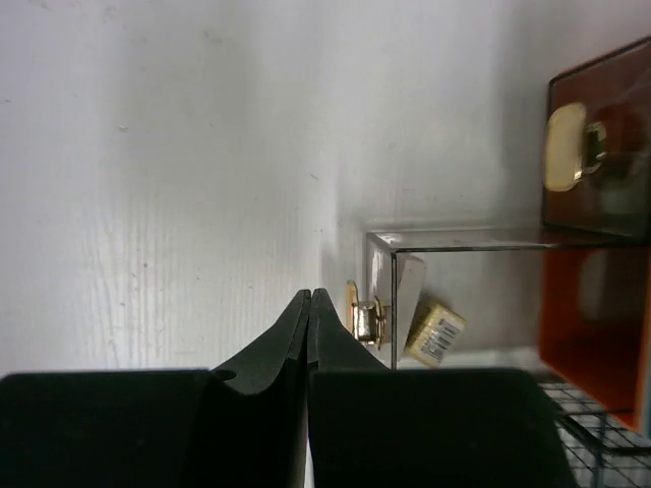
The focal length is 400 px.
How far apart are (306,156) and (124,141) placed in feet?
0.30

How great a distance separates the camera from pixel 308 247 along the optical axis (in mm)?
219

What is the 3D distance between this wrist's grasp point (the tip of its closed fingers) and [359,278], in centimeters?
7.8

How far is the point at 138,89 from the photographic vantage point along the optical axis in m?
0.20

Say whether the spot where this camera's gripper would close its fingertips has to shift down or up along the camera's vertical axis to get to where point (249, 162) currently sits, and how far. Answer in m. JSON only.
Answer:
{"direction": "up", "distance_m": 0.063}

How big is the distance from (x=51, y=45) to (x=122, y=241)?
0.10 meters

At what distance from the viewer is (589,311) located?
8.73 inches

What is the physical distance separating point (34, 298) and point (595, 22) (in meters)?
0.33

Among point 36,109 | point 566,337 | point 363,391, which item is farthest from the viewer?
point 566,337

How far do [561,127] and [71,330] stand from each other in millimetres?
268

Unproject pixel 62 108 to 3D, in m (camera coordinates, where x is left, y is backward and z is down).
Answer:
(0.132, -0.198, -0.069)

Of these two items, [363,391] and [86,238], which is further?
[86,238]

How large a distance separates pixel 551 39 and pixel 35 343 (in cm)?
32.2

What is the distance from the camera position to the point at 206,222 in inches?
8.35

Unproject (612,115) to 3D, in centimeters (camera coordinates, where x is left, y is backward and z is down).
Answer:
(-12.0, -16.7, -5.5)

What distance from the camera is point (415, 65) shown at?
20.7 centimetres

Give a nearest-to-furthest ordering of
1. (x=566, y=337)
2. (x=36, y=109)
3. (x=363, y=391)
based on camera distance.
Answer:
1. (x=363, y=391)
2. (x=36, y=109)
3. (x=566, y=337)

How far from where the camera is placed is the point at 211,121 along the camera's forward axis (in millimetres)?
204

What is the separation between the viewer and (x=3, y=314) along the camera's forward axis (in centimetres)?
21.2

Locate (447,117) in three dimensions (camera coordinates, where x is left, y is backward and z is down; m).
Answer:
(-0.064, -0.213, -0.069)

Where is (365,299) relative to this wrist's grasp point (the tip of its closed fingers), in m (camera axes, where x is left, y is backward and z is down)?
(-0.027, -0.077, 0.010)

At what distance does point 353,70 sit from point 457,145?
0.223ft

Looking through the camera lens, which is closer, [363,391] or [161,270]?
[363,391]

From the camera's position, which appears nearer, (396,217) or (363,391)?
(363,391)

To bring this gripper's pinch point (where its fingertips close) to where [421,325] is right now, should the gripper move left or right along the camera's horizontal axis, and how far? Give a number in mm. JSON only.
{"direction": "right", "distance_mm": 56}

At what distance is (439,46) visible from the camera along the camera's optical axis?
20.7cm

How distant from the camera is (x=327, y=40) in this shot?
7.95 inches
